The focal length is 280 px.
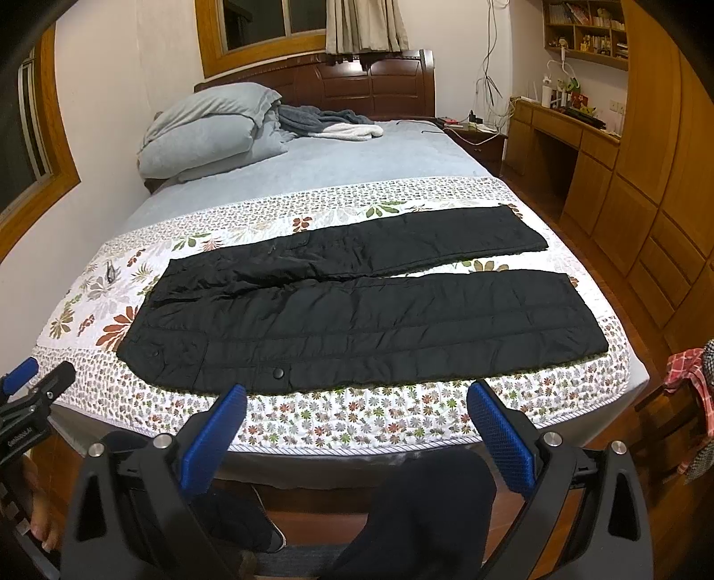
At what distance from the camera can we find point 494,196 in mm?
743

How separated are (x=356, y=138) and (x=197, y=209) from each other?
0.88 m

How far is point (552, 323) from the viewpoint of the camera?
0.38m

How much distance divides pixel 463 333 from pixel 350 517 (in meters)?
0.58

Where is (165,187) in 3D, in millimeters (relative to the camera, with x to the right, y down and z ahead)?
(-1107, -679, 1204)

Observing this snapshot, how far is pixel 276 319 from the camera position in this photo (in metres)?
0.46

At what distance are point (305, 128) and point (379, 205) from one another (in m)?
1.04

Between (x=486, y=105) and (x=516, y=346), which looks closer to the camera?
(x=516, y=346)

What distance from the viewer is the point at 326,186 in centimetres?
89.8

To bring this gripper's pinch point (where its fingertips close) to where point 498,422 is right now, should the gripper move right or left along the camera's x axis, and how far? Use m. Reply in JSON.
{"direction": "right", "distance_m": 0.051}

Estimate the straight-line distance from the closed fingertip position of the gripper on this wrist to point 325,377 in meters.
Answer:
0.27

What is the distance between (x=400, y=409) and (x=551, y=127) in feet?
7.08

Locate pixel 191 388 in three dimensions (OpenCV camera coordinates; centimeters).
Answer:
(-27.2, 14.1, 37.9)

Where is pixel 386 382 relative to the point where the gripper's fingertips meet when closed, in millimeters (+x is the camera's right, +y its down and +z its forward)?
(41, 74, 242)

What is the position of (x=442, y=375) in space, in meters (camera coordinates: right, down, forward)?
(0.121, 0.101, 0.364)

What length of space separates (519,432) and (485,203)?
2.597ft

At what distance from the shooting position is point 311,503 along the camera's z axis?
601mm

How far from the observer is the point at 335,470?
36.9 centimetres

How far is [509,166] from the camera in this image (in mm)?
1913

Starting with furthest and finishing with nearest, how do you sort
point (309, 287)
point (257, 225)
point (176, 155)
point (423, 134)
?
point (423, 134), point (176, 155), point (257, 225), point (309, 287)

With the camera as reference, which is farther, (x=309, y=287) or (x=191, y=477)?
(x=309, y=287)

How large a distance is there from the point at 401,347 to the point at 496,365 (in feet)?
0.48

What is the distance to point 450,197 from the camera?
0.74m

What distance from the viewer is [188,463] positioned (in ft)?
0.20

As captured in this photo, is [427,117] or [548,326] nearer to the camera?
[548,326]

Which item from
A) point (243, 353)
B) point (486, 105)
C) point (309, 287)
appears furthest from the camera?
point (486, 105)

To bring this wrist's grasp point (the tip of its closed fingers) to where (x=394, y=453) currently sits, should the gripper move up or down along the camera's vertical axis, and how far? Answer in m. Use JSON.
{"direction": "down", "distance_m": 0.162}
